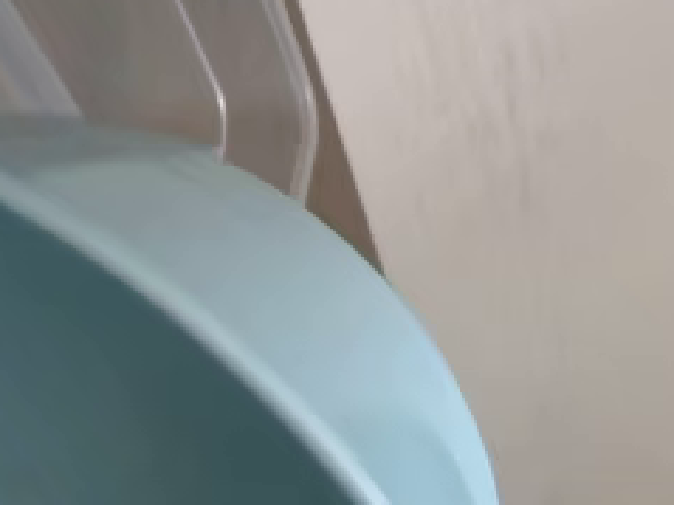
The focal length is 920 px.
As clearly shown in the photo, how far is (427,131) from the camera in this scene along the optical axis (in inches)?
28.37

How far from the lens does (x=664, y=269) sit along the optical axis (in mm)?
799

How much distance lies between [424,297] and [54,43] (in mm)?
562

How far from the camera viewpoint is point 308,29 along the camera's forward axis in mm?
670

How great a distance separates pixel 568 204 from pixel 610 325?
0.172 meters

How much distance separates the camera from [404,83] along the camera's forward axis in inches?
27.26

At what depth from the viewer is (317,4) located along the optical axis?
0.654 metres

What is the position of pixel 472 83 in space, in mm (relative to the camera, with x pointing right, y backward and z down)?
(103, -684, -126)

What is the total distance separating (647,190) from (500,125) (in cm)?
14.0

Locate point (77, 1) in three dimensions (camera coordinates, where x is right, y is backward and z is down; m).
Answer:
(-0.086, -0.331, -0.084)

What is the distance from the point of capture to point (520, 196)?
75.7 cm

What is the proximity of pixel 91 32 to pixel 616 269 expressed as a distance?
58.2cm

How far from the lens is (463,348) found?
0.917 metres

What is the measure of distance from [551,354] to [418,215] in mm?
230

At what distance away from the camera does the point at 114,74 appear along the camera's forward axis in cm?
35.2

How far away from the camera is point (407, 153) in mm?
740

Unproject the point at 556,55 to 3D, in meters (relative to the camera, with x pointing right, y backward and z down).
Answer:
(0.160, -0.655, -0.143)
